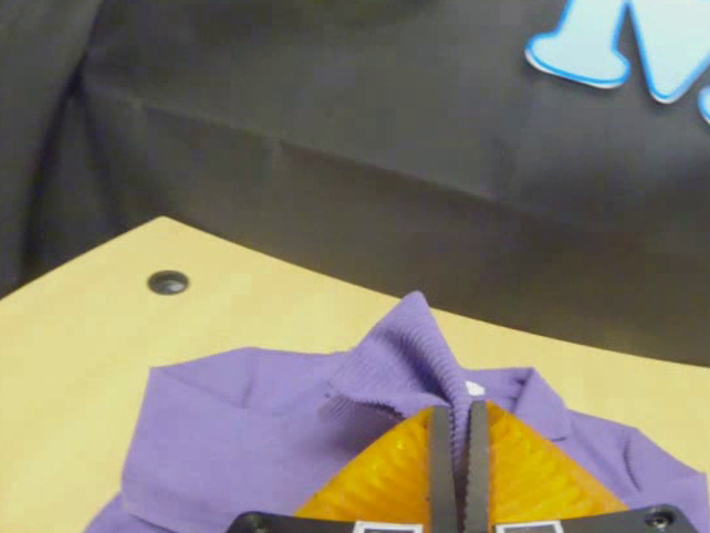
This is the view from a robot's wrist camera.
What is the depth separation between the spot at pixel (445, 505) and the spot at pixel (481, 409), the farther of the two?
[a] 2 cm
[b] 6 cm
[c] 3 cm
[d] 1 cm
b

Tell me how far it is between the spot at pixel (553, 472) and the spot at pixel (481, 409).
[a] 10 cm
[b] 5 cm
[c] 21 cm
b

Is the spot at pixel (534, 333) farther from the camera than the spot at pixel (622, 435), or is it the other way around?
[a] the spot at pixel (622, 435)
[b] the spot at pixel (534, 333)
b

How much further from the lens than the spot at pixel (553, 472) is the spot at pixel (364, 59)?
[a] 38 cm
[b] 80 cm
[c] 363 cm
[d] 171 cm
a

